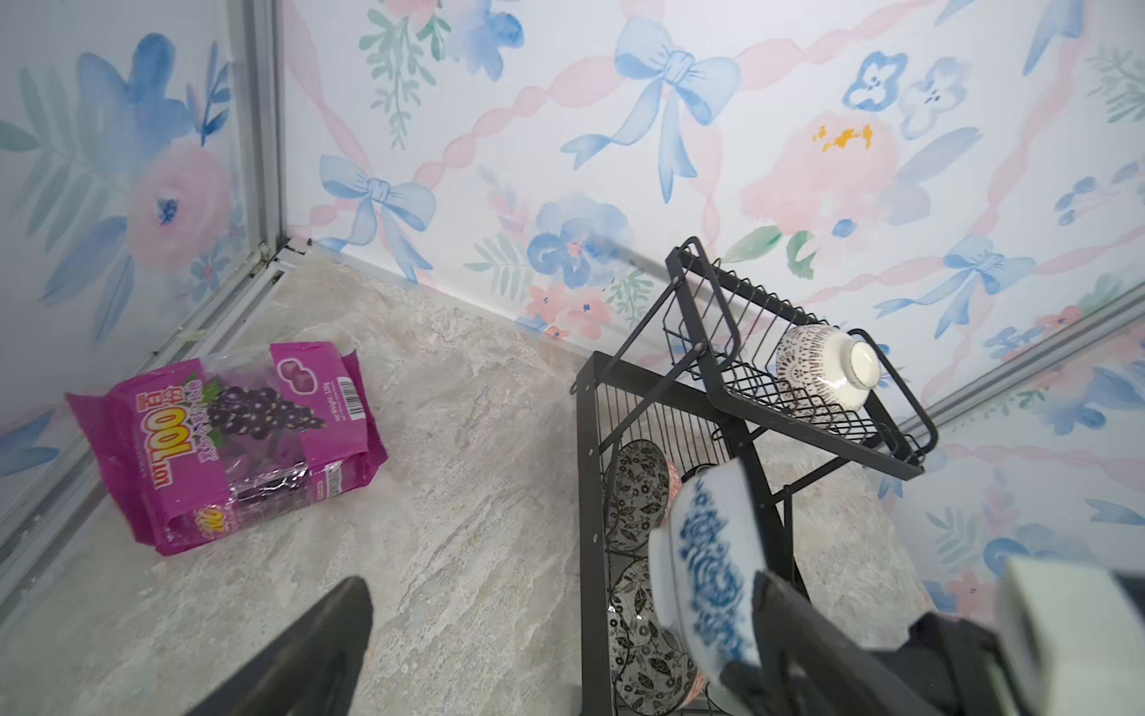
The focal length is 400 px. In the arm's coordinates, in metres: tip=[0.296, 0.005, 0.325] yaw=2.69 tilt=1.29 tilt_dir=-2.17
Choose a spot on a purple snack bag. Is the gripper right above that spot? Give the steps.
Purple snack bag: pixel (224, 441)
Going straight down, the gripper lands: below the image
Gap right in the image ≈ -0.167 m
Gap up in the image ≈ 0.145 m
Image right, in the arm's axes = (cos(yaw), sin(yaw)) = (cos(2.69), sin(2.69)) = (-0.900, 0.436)
Image up, in the arm's axes = (-sin(yaw), cos(yaw)) = (-0.436, -0.900)
Move = gap right · image right + gap up · image up = -0.167 · (-0.900, 0.436) + 0.145 · (-0.436, -0.900) = (0.087, -0.203) m
Goal = tip + move = (0.296, 0.005) + (0.087, -0.203) = (0.383, -0.198) m
Length of the move = √(0.087² + (-0.203)²) = 0.221 m
Lined up (within 0.02 m)? 0.221 ≥ 0.02, so no
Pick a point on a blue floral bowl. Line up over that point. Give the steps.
Blue floral bowl: pixel (705, 548)
Going straight down, the gripper lands: below the image
Gap right in the image ≈ 0.105 m
Gap up in the image ≈ 0.047 m
Image right, in the arm's axes = (cos(yaw), sin(yaw)) = (cos(2.69), sin(2.69)) = (-0.900, 0.436)
Image up, in the arm's axes = (-sin(yaw), cos(yaw)) = (-0.436, -0.900)
Move = gap right · image right + gap up · image up = 0.105 · (-0.900, 0.436) + 0.047 · (-0.436, -0.900) = (-0.115, 0.003) m
Goal = tip + move = (0.296, 0.005) + (-0.115, 0.003) = (0.181, 0.008) m
Length of the move = √((-0.115)² + 0.003²) = 0.115 m
Already lined up (within 0.02 m)? 0.115 ≥ 0.02, so no
